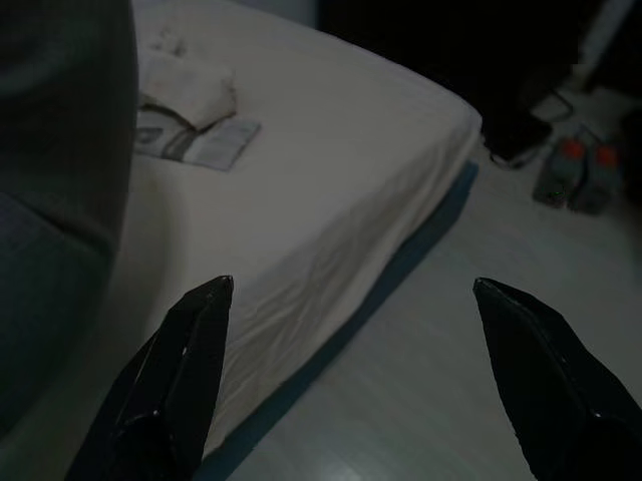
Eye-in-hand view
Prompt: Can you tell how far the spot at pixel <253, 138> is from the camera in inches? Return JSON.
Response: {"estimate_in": 25.5}

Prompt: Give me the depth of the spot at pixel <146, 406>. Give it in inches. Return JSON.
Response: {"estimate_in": 2.7}

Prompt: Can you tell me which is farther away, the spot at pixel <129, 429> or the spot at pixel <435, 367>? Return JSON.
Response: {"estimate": "spot at pixel <435, 367>"}

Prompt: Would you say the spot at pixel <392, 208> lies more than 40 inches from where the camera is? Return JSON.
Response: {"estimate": false}

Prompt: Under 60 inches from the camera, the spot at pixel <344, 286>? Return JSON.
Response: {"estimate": true}

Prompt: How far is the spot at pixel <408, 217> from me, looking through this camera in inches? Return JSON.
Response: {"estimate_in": 26.4}

